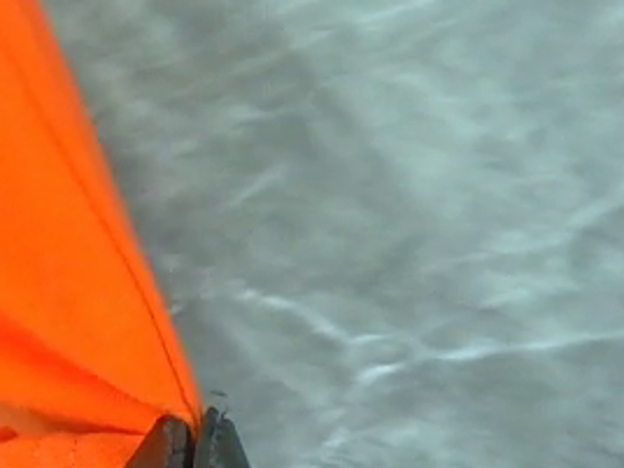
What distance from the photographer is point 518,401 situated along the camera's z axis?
16.14 inches

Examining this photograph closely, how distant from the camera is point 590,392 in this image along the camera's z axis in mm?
417

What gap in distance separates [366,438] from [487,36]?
0.573 feet

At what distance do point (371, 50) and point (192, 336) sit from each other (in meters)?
0.136

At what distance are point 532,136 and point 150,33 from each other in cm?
16.3

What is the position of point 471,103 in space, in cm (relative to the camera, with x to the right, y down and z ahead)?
(6.4, -5.3, 38.9)

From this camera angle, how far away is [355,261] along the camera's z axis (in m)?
0.385

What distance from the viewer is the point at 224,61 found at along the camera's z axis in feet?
1.193

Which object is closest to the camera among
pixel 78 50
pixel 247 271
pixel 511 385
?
pixel 78 50

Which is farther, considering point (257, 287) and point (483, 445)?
point (483, 445)

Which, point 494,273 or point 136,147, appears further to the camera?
point 494,273

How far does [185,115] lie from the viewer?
362 mm

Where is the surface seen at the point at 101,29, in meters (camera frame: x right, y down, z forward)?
(-0.081, -0.078, 0.351)

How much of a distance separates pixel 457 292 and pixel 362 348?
0.155 feet

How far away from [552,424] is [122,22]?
0.253 m

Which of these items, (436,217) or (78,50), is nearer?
(78,50)

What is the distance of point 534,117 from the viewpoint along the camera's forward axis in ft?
1.301

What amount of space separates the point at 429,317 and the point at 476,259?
0.103 feet

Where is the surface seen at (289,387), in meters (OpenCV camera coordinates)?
(-0.010, 0.065, 0.384)

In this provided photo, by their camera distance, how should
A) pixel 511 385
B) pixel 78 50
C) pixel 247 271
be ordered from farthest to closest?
1. pixel 511 385
2. pixel 247 271
3. pixel 78 50

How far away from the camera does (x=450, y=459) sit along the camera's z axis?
0.405m

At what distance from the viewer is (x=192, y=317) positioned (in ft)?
1.218

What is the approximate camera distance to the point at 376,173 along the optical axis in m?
0.383
